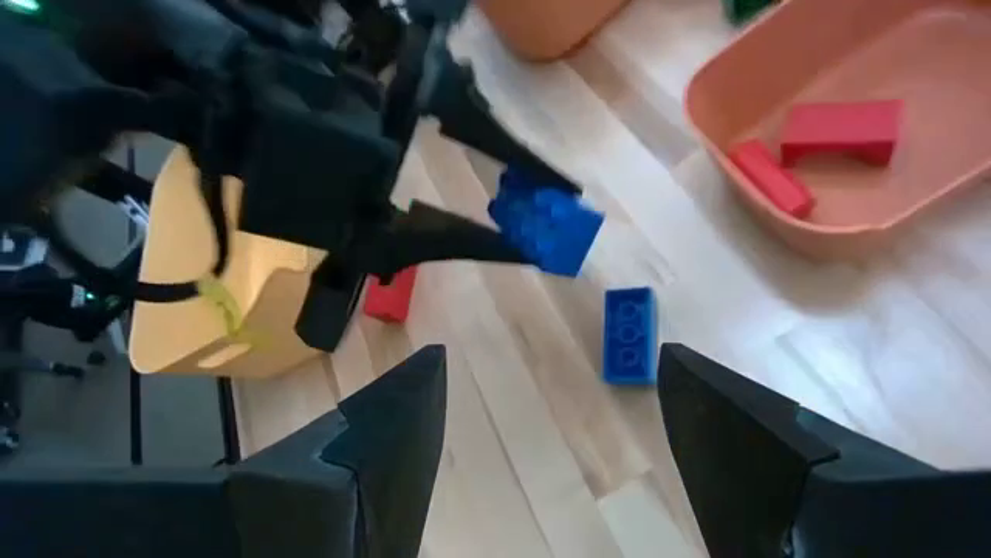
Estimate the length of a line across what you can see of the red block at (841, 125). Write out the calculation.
Real span ≈ 3.2 cm
Endpoints: (841, 103), (842, 154)
Apparent span = √((842 - 841)² + (154 - 103)²) = 51 px
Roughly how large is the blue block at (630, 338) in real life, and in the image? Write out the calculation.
Real span ≈ 6.6 cm
Endpoints: (630, 289), (630, 383)
Apparent span = 383 - 289 = 94 px
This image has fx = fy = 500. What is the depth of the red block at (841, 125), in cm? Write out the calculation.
Distance = focal length · real span / apparent span = 500 · 3.2 / 51 = 31.4 cm
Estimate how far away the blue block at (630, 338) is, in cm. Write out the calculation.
Distance = focal length · real span / apparent span = 500 · 6.6 / 94 = 35.1 cm
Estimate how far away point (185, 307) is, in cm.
51.2
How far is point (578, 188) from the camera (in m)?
0.23
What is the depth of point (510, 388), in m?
0.39
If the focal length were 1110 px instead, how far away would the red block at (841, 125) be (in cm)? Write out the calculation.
Distance = focal length · real span / apparent span = 1110 · 3.2 / 51 = 69.6 cm
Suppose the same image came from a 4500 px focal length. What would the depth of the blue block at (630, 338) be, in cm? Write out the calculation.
Distance = focal length · real span / apparent span = 4500 · 6.6 / 94 = 316.0 cm
